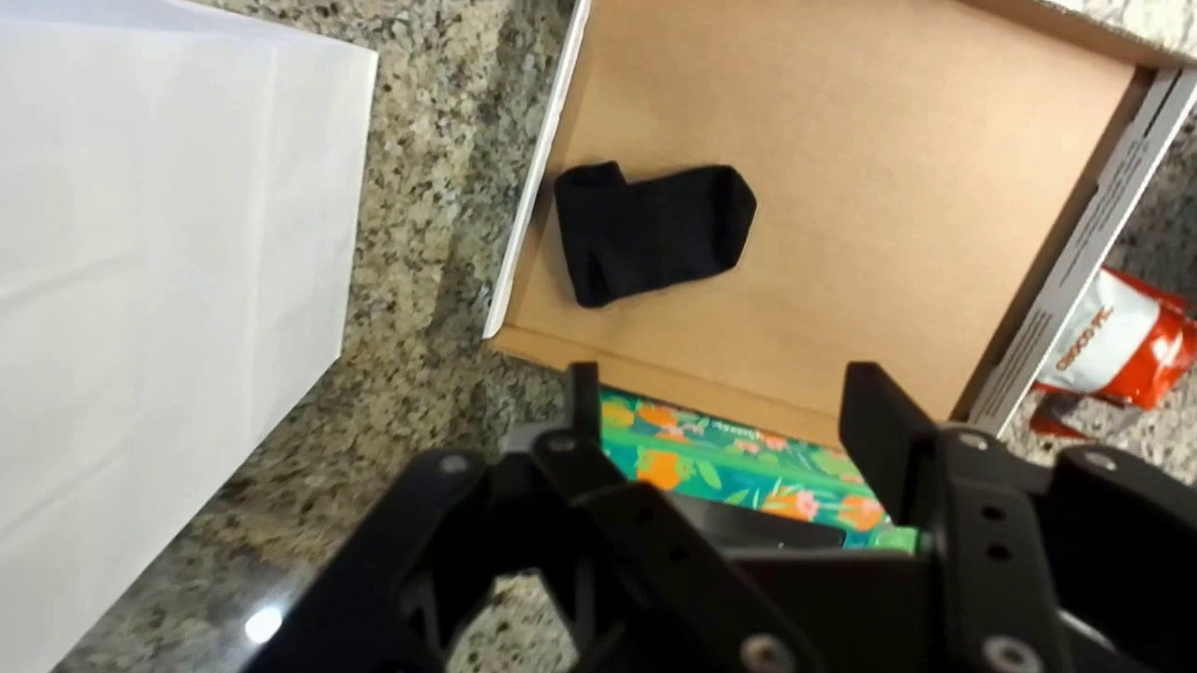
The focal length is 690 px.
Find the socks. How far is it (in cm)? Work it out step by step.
Location: (658, 233)
Edges: (561, 243), (755, 199)
Apparent size = √((755 − 561)² + (243 − 199)²) = 199 px
Actual size ≈ 14.2 cm
Depth = focal length × actual size / apparent size = 690 × 14.2 / 199 = 49.2 cm
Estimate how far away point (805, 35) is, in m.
0.464
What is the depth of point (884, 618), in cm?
8.6
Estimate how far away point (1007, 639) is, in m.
0.072
